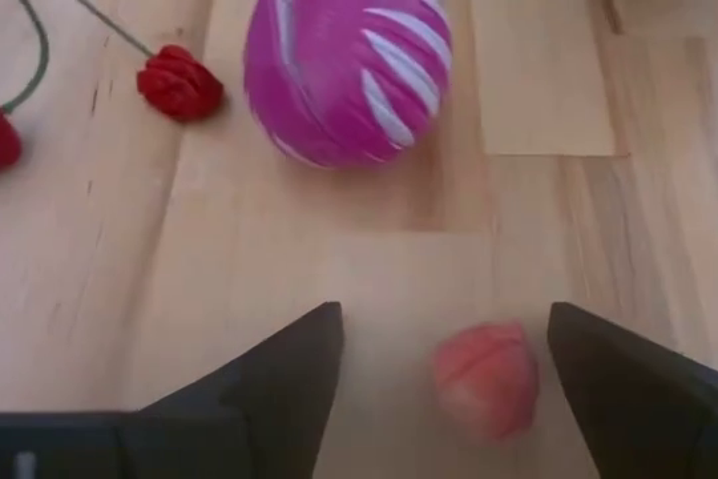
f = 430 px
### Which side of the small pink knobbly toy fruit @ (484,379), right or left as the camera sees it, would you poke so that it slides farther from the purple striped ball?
left

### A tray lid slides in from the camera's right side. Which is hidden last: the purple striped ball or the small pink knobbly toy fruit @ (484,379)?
the purple striped ball

